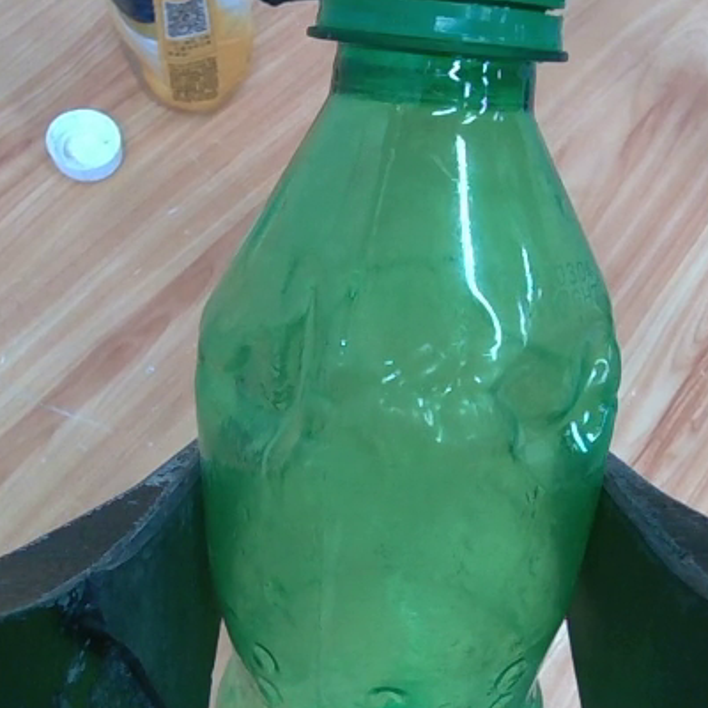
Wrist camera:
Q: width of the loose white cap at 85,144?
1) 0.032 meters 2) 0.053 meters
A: 1)
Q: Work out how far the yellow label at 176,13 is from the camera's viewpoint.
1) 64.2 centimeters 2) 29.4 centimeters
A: 2)
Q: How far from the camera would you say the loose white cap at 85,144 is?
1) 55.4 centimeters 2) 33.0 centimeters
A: 2)
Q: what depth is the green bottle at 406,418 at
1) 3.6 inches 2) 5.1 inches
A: 1)
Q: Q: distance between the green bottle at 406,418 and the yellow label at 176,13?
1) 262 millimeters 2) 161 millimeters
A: 1)
